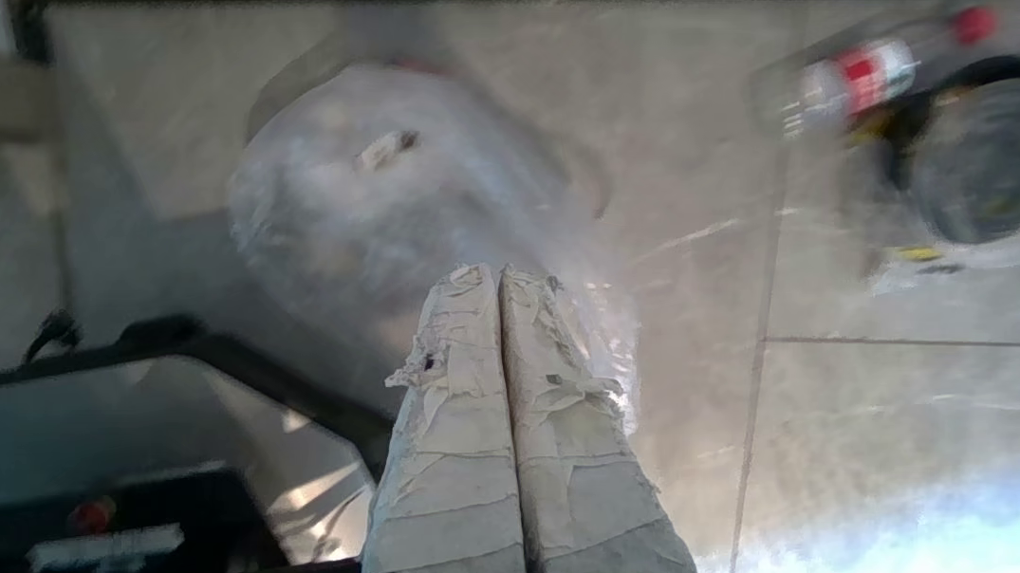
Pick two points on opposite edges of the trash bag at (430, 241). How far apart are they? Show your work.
Real size ≈ 44.2 cm
Endpoints: (232, 225), (615, 257)
Size in the image = √((615 - 232)² + (257 - 225)²) = 384 px
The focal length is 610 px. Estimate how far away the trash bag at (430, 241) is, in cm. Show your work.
Depth = focal length × real size / size in the image = 610 × 44.2 / 384 = 70.2 cm
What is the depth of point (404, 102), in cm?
66.4
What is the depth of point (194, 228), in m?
0.71
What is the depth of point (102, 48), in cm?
66.7
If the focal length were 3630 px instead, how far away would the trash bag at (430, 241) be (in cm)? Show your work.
Depth = focal length × real size / size in the image = 3630 × 44.2 / 384 = 417.8 cm
